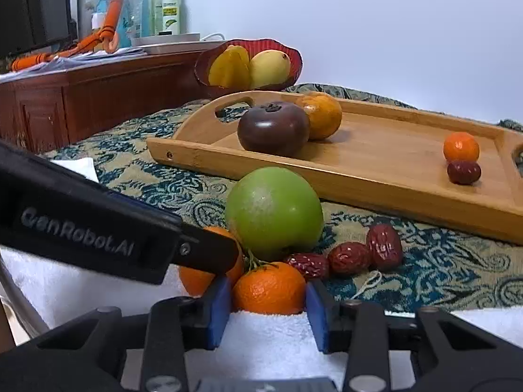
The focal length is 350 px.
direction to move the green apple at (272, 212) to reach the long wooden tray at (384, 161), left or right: right
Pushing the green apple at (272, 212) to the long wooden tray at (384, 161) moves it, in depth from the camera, farther
